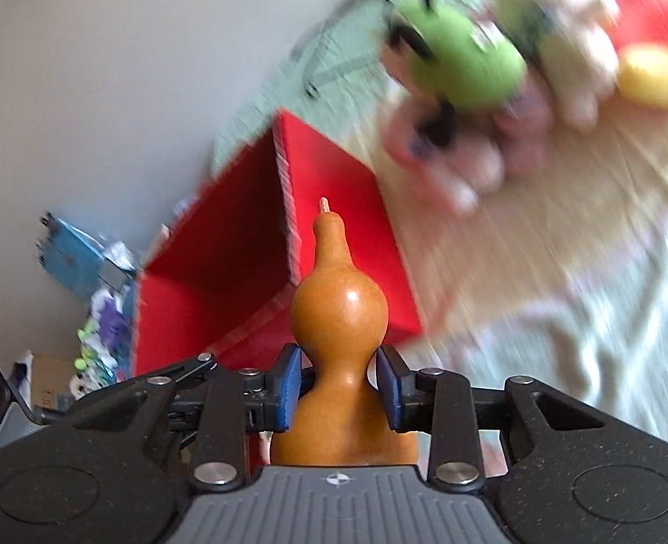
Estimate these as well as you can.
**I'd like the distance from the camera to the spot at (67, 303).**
roughly 123.8 centimetres

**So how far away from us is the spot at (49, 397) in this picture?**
roughly 109.1 centimetres

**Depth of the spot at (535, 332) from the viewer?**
roughly 25.9 centimetres

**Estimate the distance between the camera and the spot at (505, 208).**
roughly 30.4 centimetres

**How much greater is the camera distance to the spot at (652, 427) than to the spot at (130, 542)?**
roughly 13.9 centimetres

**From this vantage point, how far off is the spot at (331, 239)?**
roughly 15.3 centimetres

